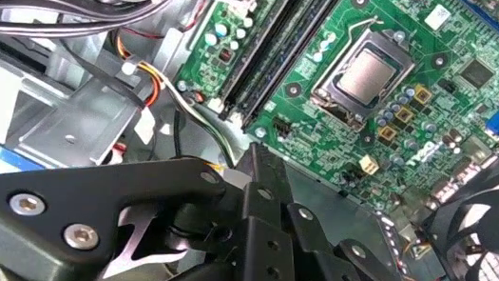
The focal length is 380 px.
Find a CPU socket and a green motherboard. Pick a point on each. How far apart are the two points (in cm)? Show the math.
CPU socket: pixel (370, 69), depth: about 27.1 cm
Green motherboard: pixel (384, 100), depth: about 28.6 cm
Gap in the image plane: about 2.5 cm
Depth gap = 28.6 - 27.1 = 1.5 cm
Distance = sqrt(gap in the image plane^2 + depth gap^2) = sqrt(2.5^2 + 1.5^2) = 2.9 cm
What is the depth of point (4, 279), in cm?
7.4
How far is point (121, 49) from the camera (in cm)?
25.4
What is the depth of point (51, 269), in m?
0.071
